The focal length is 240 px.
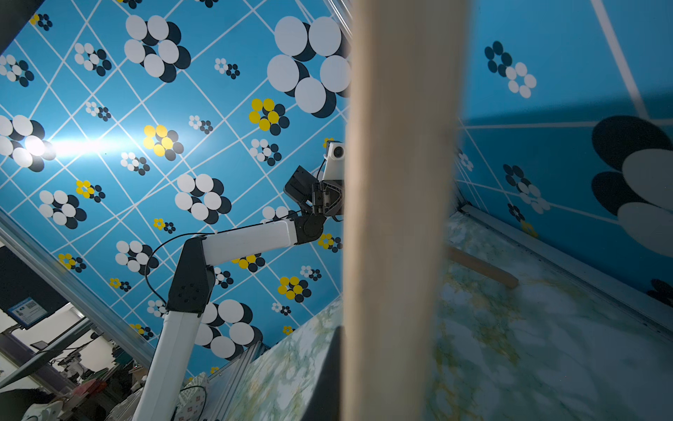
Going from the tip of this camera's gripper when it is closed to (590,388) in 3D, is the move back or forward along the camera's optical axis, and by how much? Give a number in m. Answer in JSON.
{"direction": "forward", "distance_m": 0.118}

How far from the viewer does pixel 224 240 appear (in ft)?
1.581

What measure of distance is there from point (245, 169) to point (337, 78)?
12.88 inches

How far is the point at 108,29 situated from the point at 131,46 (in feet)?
0.179

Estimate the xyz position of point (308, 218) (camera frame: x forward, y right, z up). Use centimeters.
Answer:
(51.6, -9.0, -2.4)

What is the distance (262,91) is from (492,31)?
0.513 metres

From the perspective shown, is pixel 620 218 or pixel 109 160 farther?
pixel 109 160

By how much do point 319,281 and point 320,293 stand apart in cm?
3.9

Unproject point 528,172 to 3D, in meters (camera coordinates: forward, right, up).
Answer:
(0.305, 0.231, 0.041)

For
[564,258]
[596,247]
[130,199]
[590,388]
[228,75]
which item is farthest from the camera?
[130,199]

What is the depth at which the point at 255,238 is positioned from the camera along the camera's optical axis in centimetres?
50.2

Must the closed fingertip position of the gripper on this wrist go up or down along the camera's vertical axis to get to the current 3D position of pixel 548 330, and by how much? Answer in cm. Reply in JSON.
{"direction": "down", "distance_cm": 8.2}

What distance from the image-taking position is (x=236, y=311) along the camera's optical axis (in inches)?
28.32

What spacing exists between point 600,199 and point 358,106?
0.999ft

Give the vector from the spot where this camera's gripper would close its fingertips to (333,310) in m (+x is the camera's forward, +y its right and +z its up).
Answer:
(0.510, -0.041, -0.200)

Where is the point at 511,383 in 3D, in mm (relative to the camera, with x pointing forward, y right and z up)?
(252, 173, -178)

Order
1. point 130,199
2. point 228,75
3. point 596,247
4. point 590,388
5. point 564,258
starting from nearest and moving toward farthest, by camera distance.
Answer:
1. point 590,388
2. point 596,247
3. point 564,258
4. point 228,75
5. point 130,199

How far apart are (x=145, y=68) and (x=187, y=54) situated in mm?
107

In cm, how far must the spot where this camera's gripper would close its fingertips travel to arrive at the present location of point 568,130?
26.9

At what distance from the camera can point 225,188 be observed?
0.645 meters

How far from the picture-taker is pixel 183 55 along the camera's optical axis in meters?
0.560

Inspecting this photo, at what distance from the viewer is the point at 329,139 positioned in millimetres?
620

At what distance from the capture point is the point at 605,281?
270mm

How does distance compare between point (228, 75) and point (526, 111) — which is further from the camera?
point (228, 75)

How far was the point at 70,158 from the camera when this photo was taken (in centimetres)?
61.7

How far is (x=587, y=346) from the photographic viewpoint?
236 mm

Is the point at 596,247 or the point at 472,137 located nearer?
the point at 596,247
